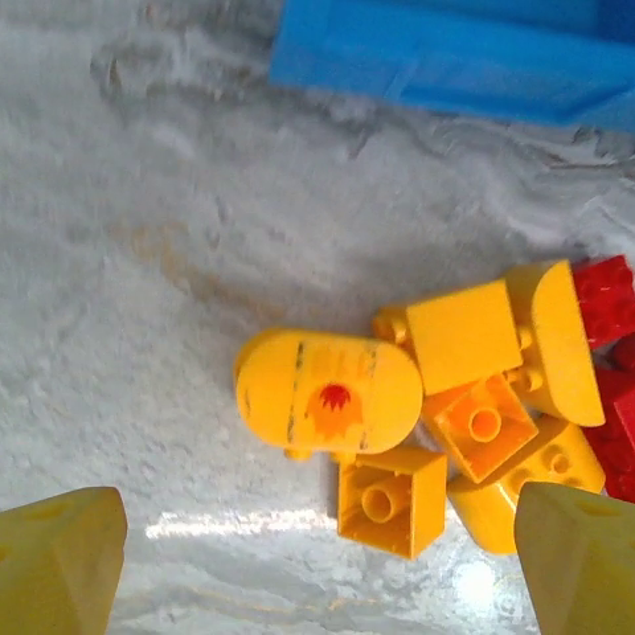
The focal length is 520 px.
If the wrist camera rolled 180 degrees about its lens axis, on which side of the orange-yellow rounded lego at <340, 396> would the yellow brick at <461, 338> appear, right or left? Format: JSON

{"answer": "left"}

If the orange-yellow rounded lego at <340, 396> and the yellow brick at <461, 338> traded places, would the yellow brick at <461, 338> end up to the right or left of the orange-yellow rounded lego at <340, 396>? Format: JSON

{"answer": "left"}

